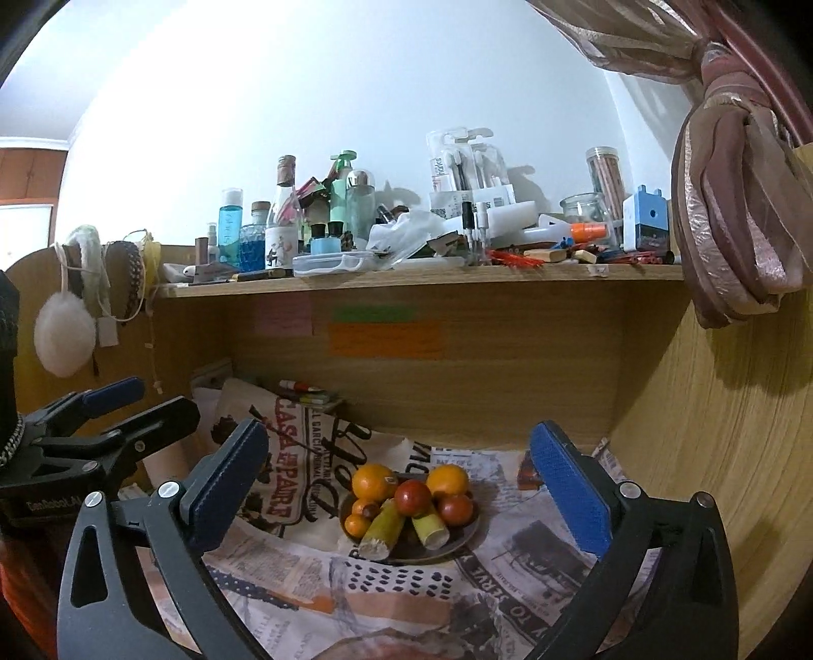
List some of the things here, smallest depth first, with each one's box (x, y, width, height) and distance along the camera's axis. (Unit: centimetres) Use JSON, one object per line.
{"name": "brown plate", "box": [339, 473, 140, 92], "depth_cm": 31.2}
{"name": "glass jar", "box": [560, 192, 61, 57], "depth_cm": 31.9}
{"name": "orange fruit", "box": [344, 514, 27, 25], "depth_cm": 33.6}
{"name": "red apple", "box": [394, 479, 38, 38], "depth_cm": 35.1}
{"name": "orange fruit", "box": [352, 499, 28, 21], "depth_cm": 35.5}
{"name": "red apple", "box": [437, 494, 37, 33], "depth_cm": 35.7}
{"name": "glass bottle", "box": [265, 155, 40, 114], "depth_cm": 36.3}
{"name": "glass jar", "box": [238, 223, 28, 49], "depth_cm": 38.5}
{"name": "orange fruit", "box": [352, 464, 46, 40], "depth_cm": 40.5}
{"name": "orange fruit", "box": [426, 464, 42, 35], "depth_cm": 41.0}
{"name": "blue bottle", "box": [217, 188, 26, 80], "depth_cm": 45.5}

